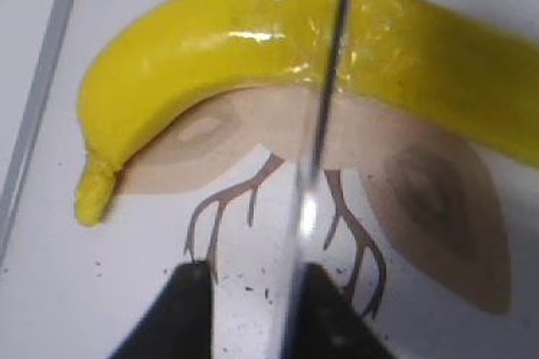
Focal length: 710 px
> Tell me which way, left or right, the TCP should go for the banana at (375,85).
right
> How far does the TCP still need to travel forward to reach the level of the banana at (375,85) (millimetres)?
95
